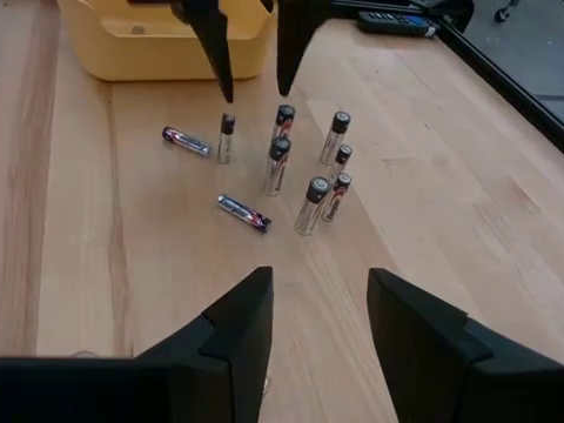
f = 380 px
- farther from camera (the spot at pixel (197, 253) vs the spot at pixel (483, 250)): the spot at pixel (483, 250)
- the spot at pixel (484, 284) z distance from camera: 28.7 cm
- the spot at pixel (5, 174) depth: 26.7 cm
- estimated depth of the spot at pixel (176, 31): 42.3 cm
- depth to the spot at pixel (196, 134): 33.4 cm
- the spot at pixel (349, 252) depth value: 28.1 cm
